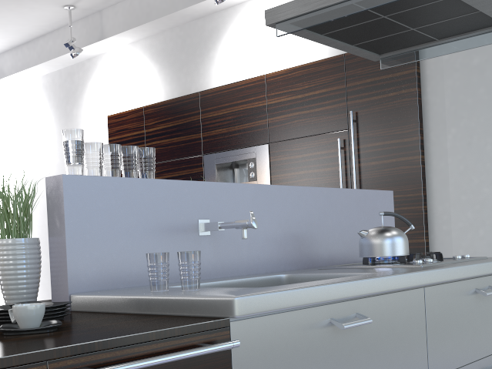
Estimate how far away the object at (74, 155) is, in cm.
232.1
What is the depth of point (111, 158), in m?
2.41
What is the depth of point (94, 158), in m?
2.35
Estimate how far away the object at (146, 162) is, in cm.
256.3
